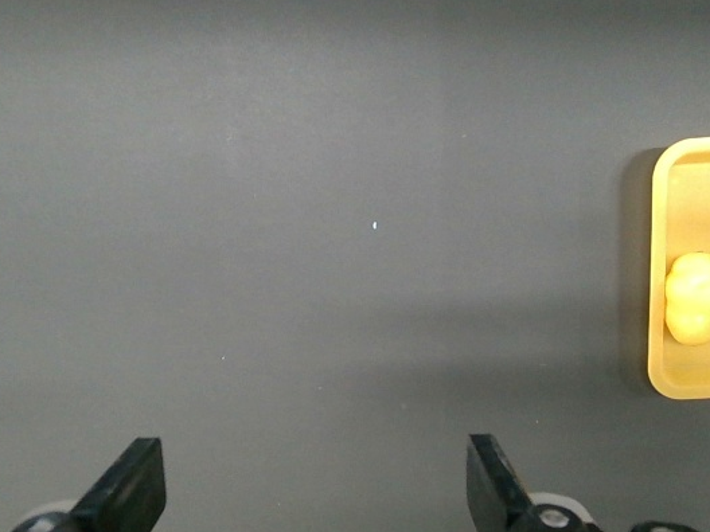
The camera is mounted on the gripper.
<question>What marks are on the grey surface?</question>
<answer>A few tiny pale specks</answer>
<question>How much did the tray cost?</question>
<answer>I can't tell the tray's price from a photo.</answer>
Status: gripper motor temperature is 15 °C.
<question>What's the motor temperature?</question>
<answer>15 °C</answer>
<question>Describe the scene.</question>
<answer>A mostly empty grey surface is seen from above, with a yellow tray holding a lumpy yellow object at the right edge. Two dark gripper fingers reach in from the bottom of the view.</answer>
<question>What depth would a depth sensor at the camera report for the potato at pixel <699, 298>? Answer in millimetres. Use a full sentence.</question>
<answer>The distance from the camera to the potato at pixel <699, 298> comes out to 494 mm.</answer>
